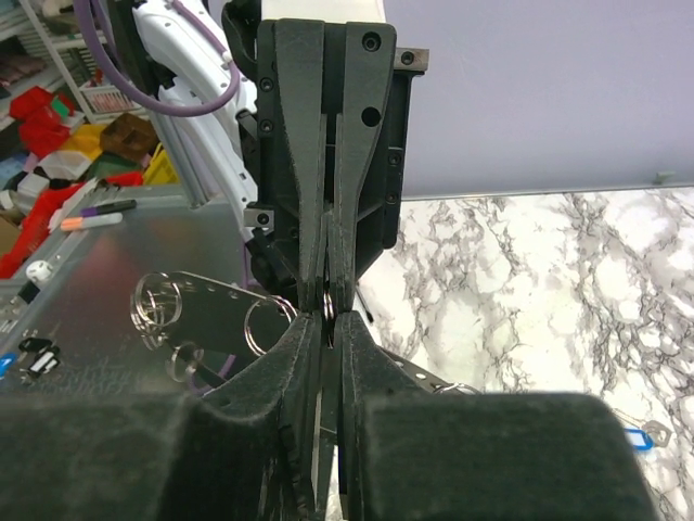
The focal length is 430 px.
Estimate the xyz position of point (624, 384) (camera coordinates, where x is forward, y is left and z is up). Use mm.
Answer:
(458, -299, -132)

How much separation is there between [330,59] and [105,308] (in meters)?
0.639

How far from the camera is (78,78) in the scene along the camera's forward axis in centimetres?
225.7

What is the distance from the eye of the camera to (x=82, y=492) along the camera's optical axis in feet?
0.094

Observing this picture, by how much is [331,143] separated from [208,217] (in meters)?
0.684

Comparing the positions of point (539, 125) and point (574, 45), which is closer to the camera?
point (574, 45)

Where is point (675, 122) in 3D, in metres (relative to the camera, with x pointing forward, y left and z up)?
(0.664, -0.513, 0.224)

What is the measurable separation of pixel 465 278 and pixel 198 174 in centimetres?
53.0

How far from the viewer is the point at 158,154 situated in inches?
89.32

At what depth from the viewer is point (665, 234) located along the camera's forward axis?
1.983 feet

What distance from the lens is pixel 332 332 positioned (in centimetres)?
13.5

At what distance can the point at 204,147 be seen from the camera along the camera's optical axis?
477 millimetres

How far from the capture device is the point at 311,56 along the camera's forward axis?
170 mm

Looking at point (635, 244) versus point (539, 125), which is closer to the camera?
point (635, 244)

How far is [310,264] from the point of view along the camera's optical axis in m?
0.140

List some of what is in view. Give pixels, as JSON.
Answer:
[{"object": "keyring", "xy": [326, 308]}]

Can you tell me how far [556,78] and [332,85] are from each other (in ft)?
1.970
